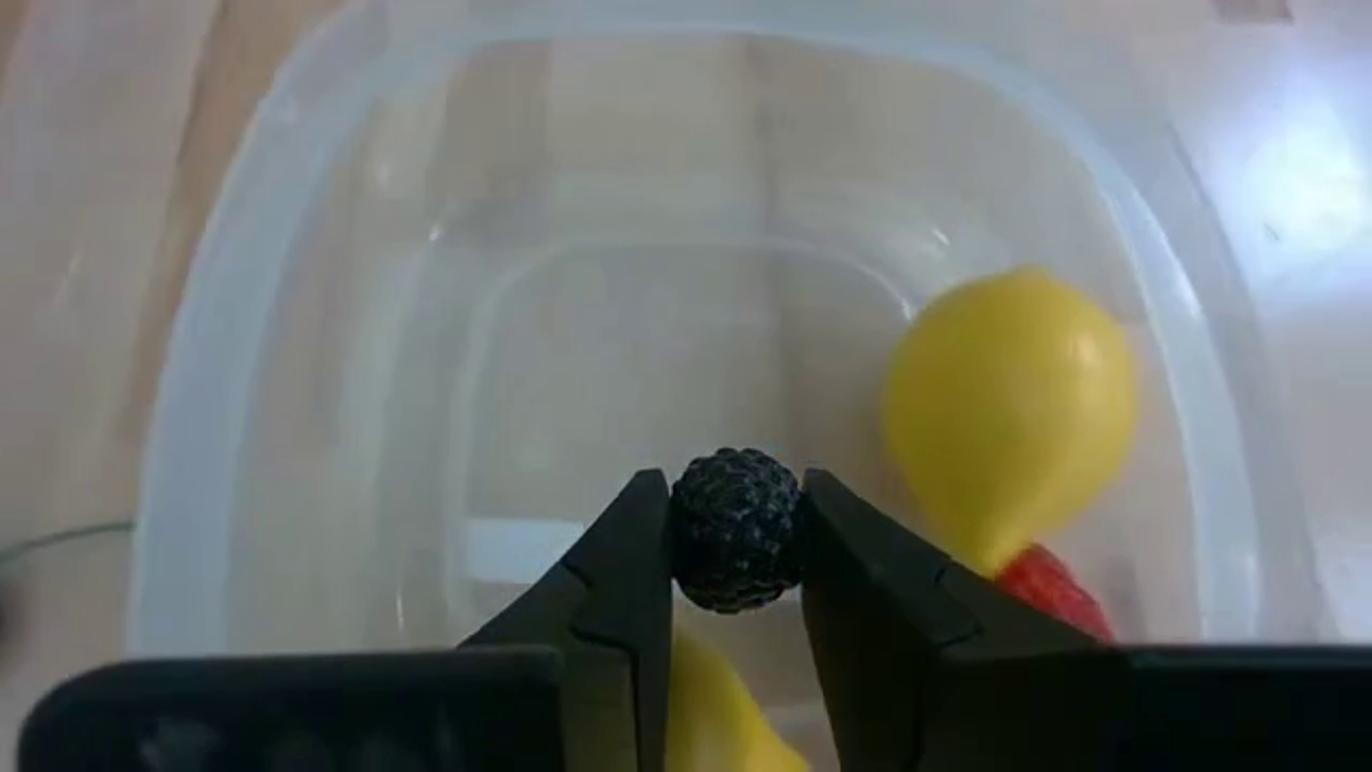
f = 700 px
Now determine: the dark berry near (x=738, y=528) or the tupperware near (x=708, y=279), which is farther from the camera?
Answer:
The tupperware is more distant.
What's the actual width across the smooth yellow lemon near (x=1008, y=408)?
Answer:
5.0 cm
If I'm looking through this camera, how far away is the smooth yellow lemon near (x=1008, y=408)?
Answer:
12.3 cm from the camera.
